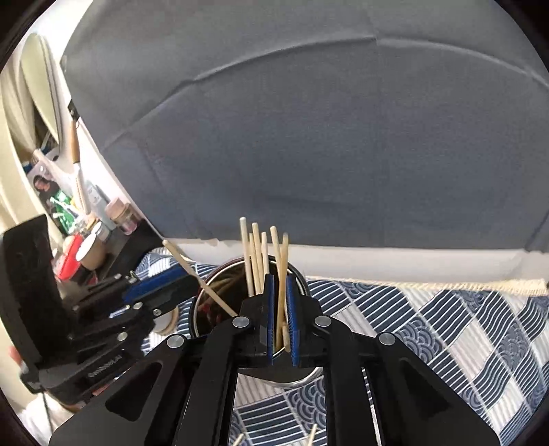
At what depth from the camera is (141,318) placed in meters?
0.108

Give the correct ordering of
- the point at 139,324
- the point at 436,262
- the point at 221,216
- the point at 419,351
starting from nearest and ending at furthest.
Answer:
the point at 139,324 → the point at 419,351 → the point at 436,262 → the point at 221,216

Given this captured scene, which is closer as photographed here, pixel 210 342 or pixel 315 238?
pixel 210 342

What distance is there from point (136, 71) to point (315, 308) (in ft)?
1.193

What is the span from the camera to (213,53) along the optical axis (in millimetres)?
168

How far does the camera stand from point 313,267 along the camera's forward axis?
35.4 cm

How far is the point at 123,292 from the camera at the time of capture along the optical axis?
13.5cm

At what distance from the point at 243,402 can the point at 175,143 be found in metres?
0.399

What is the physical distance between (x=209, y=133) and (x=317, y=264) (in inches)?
10.61

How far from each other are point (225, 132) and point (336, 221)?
8.04 inches

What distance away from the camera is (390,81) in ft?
0.468

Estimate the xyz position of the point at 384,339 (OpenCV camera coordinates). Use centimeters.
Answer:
(4.2, 4.2, 6.4)

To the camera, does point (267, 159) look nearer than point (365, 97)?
No

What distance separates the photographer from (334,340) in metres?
0.066

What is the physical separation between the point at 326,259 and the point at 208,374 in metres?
0.328

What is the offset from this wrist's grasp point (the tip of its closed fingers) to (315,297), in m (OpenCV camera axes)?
(0.065, 0.070, 0.182)

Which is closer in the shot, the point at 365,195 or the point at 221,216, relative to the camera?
the point at 365,195

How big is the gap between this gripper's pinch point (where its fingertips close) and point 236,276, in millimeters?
80

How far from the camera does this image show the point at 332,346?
0.206ft

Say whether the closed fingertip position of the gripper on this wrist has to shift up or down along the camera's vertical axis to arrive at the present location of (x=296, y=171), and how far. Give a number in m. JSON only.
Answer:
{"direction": "up", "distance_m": 0.109}

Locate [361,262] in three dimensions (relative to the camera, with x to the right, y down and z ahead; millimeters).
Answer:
(148, 58, 330)

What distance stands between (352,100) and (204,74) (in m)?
0.171

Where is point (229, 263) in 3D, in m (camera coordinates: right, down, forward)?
(-0.041, 0.034, 0.197)

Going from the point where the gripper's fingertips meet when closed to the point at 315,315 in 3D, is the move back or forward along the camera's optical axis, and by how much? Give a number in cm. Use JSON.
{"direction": "back", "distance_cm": 4.4}

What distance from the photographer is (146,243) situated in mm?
538

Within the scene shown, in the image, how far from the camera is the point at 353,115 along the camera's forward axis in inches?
7.31

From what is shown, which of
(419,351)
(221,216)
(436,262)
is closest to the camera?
(419,351)
